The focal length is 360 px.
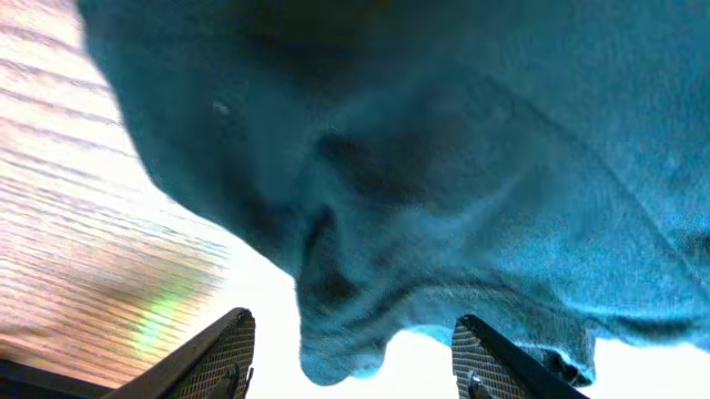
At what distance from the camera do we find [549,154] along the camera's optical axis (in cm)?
8.4

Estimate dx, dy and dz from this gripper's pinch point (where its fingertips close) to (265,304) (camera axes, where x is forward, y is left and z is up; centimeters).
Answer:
(3.4, 3.2, -0.3)

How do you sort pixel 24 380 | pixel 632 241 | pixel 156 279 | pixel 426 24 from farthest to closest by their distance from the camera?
1. pixel 24 380
2. pixel 156 279
3. pixel 632 241
4. pixel 426 24

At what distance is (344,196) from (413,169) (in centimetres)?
1.7

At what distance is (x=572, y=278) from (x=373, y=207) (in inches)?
2.53

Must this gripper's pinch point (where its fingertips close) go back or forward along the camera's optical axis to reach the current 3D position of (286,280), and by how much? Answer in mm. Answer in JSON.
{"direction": "forward", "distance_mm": 25}

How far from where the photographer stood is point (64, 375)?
0.174 m

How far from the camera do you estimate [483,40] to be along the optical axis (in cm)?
6.9

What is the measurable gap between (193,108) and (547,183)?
0.084 metres

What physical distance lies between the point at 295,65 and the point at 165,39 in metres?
0.025

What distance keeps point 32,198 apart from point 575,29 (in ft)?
0.470

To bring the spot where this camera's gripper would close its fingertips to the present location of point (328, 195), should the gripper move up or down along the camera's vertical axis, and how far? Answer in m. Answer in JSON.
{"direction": "up", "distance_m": 0.035}

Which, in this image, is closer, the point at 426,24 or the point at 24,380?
the point at 426,24

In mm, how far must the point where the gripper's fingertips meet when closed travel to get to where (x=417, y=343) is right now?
54

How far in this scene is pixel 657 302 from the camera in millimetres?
101

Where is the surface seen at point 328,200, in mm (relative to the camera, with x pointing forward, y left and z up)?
(88, 7, 0)

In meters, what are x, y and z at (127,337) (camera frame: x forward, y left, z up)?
(0.149, 0.096, -0.057)

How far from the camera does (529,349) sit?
11.3 cm

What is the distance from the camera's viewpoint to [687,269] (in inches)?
3.73

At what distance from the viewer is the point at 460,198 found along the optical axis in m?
0.089

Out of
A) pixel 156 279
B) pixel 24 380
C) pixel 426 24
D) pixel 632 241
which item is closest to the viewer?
pixel 426 24

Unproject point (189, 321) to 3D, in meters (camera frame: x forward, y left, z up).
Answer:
(0.140, 0.065, -0.047)

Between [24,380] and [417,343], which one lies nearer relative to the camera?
[417,343]

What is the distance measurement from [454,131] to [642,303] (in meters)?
0.079

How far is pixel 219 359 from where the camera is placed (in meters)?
0.074

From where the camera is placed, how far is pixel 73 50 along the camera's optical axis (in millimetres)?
76

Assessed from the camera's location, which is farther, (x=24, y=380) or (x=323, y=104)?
(x=24, y=380)
